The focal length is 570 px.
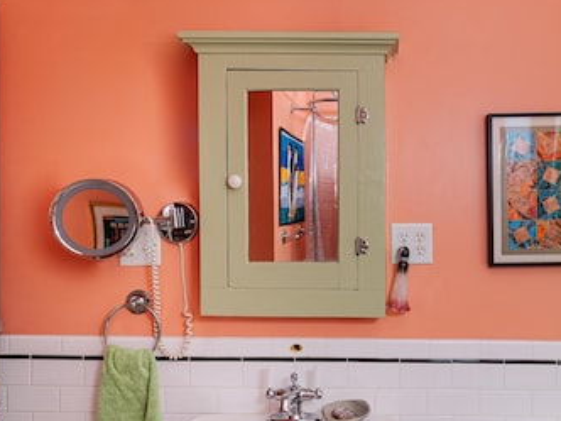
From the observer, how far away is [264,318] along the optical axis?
5.20 feet

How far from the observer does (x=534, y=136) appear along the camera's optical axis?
146 cm

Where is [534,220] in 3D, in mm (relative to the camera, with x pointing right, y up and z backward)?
(681, -27, -1473)

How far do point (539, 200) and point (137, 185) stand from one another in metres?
1.09

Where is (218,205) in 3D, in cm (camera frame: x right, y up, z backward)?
(-16, 1, -154)

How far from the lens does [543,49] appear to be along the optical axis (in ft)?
4.83

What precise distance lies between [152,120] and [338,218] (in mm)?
580

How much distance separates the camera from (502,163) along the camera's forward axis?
1.48 metres

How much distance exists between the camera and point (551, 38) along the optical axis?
147 centimetres

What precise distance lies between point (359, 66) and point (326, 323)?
69cm

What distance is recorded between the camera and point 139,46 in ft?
5.26

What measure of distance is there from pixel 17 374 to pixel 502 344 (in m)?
1.34

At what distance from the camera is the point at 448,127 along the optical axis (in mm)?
1511

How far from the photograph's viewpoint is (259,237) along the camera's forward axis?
5.04 feet

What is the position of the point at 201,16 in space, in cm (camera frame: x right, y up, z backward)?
(-21, 53, -158)

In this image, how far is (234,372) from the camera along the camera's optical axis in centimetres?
159

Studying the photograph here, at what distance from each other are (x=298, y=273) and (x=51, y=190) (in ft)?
2.38

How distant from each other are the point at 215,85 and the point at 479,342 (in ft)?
3.23
